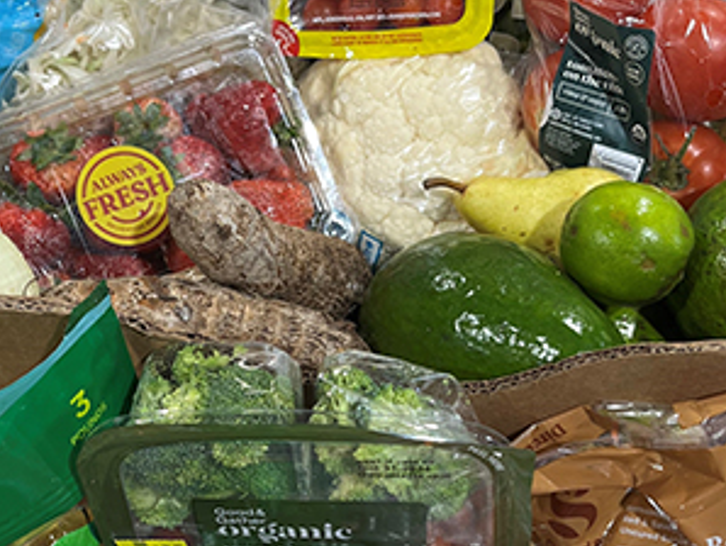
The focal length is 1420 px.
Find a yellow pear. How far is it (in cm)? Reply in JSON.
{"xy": [525, 203], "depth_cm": 72.8}
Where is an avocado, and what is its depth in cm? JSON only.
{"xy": [478, 308], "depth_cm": 65.8}
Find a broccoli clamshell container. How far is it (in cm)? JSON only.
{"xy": [315, 505], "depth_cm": 59.3}
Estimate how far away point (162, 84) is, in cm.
77.1
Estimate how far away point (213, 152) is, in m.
0.764
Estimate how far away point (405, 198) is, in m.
0.779
